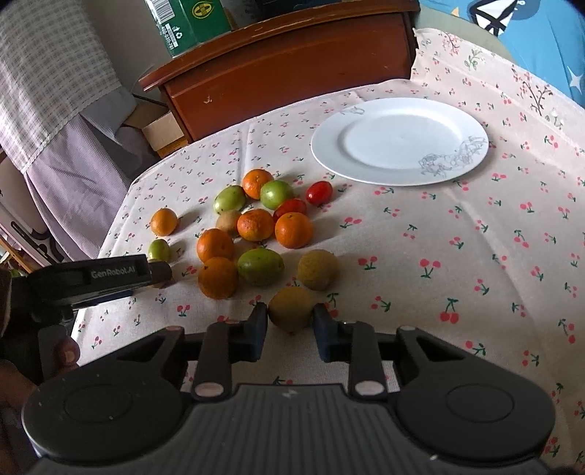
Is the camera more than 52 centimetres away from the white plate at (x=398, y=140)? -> No
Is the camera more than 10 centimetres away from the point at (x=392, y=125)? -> Yes
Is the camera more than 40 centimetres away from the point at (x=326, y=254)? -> No
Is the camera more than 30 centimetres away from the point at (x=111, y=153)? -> Yes
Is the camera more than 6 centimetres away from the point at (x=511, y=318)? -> Yes
